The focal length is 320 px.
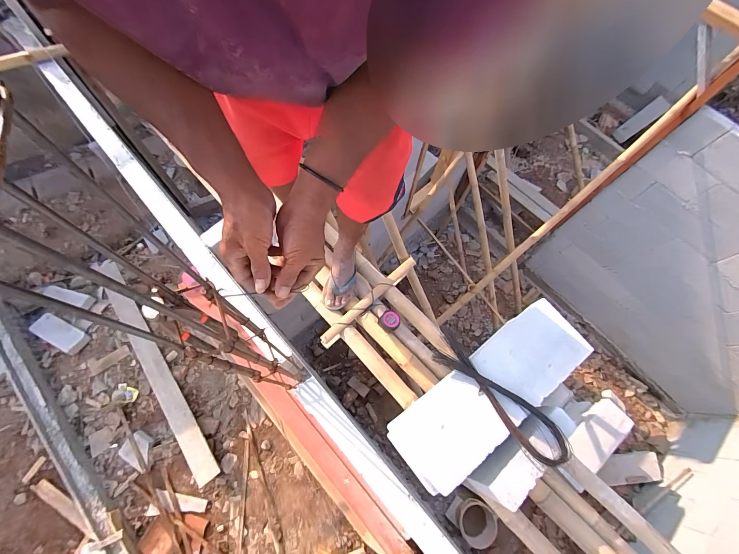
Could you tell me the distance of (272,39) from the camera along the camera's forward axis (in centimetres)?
27.7

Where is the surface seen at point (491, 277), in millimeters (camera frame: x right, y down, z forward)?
(915, 5, 2424)

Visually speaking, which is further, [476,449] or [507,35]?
[476,449]

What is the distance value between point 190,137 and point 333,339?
0.89m

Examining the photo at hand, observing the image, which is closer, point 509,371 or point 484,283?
point 509,371

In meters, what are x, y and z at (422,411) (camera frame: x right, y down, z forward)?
(0.157, 0.397, 0.953)

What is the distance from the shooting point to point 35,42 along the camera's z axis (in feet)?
6.08

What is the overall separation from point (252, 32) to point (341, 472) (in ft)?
6.58

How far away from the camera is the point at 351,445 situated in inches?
42.61

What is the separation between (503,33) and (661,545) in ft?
4.85

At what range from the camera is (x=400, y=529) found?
1.75 meters

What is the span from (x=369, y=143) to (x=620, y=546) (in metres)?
1.43

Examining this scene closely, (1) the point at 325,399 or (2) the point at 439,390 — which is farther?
(1) the point at 325,399

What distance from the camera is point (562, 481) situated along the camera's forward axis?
43.00 inches

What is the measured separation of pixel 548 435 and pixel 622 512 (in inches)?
19.08

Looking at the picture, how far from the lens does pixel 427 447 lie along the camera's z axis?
0.89 meters

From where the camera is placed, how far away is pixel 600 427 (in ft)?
7.28

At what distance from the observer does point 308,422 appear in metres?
1.97

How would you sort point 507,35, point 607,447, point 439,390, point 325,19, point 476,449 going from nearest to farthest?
point 325,19 → point 507,35 → point 476,449 → point 439,390 → point 607,447

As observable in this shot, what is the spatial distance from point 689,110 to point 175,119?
278.3 centimetres

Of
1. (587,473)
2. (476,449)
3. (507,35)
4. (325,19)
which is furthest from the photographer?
(587,473)

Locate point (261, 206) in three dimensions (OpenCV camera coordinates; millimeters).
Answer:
(-134, -88, 402)

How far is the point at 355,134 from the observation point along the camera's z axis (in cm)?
40.4
